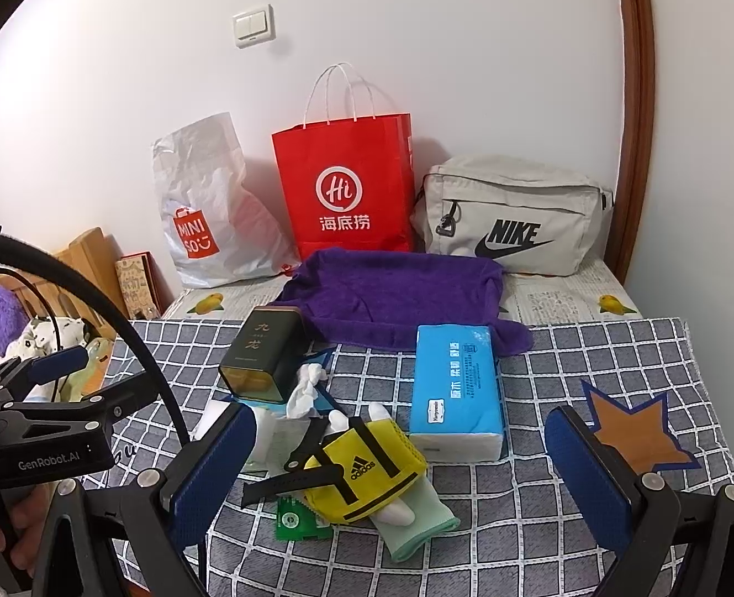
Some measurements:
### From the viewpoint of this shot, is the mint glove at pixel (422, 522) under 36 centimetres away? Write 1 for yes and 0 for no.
1

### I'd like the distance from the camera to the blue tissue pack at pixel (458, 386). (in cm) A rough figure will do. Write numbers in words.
Thirty-two centimetres.

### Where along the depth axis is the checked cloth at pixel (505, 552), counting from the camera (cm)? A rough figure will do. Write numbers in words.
Twenty-one centimetres.

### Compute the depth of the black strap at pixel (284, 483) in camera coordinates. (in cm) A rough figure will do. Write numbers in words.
Twenty-seven centimetres.

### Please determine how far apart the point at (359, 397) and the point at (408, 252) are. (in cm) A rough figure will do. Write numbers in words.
Thirty centimetres.

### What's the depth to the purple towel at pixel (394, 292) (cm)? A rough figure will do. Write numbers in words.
Fifty-six centimetres.

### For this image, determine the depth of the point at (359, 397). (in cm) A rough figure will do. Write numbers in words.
Forty centimetres.

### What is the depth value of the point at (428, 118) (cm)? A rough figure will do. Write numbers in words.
Sixty-one centimetres.

